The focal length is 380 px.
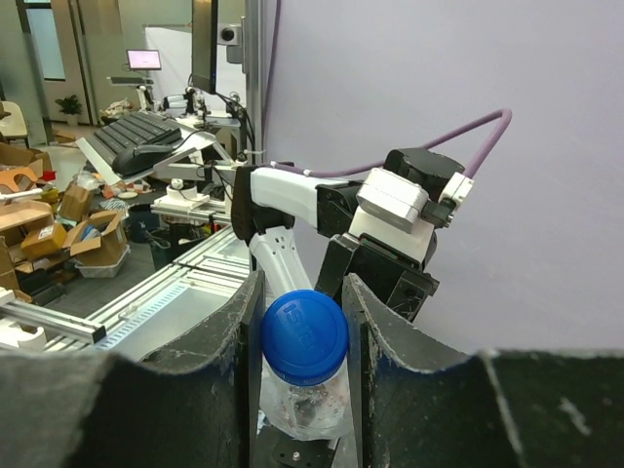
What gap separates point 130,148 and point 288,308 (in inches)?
24.39

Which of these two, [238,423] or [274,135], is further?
[274,135]

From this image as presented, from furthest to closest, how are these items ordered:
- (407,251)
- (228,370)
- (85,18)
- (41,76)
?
(41,76) > (85,18) > (407,251) > (228,370)

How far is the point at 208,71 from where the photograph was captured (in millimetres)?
647

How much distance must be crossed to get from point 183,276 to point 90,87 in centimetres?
475.3

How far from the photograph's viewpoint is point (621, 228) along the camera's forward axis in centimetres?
64.7

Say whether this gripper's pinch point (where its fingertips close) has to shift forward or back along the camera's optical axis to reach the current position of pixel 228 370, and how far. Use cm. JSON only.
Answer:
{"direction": "back", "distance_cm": 7.2}

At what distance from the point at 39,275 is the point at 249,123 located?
2.205 metres

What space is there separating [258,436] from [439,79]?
65.2cm

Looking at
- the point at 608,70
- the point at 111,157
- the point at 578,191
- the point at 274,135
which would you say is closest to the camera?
the point at 608,70

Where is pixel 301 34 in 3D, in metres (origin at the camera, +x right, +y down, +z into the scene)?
(-0.016, -0.375, 0.710)

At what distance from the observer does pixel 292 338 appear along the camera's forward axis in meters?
0.125

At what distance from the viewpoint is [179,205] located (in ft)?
4.611

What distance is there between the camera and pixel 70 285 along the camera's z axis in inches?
96.43

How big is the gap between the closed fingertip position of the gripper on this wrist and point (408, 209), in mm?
119

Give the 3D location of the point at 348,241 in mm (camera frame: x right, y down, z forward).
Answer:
(28, 4, 282)

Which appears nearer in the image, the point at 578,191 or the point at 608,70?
the point at 608,70

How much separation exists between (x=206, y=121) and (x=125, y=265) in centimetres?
174.7

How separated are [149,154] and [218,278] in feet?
1.451

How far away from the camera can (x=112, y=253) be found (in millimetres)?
2541

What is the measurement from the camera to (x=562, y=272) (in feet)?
2.315

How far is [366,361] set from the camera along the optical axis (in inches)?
3.78

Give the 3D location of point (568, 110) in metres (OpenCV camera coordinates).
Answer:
(0.418, -0.202, 0.612)

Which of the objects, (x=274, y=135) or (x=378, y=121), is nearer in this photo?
(x=378, y=121)

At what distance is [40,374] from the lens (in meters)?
0.033

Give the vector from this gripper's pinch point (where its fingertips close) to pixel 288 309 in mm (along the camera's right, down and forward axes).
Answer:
(-5, 7, -21)

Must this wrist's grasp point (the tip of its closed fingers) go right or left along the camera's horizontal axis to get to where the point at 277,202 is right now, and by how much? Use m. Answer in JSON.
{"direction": "left", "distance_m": 0.044}
